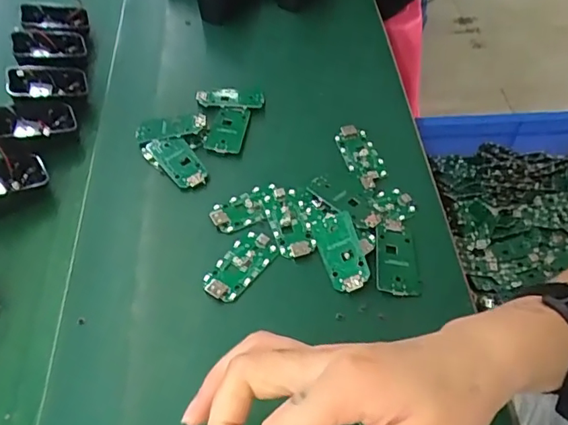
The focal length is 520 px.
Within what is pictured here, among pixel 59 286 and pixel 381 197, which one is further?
pixel 381 197

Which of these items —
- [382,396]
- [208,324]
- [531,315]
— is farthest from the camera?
[208,324]

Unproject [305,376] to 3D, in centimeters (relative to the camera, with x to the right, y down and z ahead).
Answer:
(1.0, 7.6, 24.1)

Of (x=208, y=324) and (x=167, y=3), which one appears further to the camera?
(x=167, y=3)

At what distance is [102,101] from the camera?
1.741ft

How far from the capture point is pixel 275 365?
0.245 metres

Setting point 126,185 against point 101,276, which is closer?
point 101,276

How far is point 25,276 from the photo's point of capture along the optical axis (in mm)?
406

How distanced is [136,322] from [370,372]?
194 mm

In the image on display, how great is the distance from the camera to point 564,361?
291 millimetres

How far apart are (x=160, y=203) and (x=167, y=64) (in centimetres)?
19.7

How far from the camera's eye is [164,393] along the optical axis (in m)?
0.341

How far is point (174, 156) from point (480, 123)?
58.5 centimetres

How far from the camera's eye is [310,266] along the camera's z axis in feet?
1.300

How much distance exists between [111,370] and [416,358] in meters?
0.209

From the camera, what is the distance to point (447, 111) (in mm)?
1598

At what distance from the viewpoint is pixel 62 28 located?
571 millimetres

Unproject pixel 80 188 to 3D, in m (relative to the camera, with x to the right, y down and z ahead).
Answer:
(-0.178, -0.021, 0.457)

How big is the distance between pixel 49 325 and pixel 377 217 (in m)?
0.258

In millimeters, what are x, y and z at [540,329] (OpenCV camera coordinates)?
(141, 64, 288)

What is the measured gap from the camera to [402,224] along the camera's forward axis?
0.421m

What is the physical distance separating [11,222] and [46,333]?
0.380 feet

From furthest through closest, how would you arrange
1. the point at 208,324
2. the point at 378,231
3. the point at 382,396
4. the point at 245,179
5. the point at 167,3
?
the point at 167,3 → the point at 245,179 → the point at 378,231 → the point at 208,324 → the point at 382,396
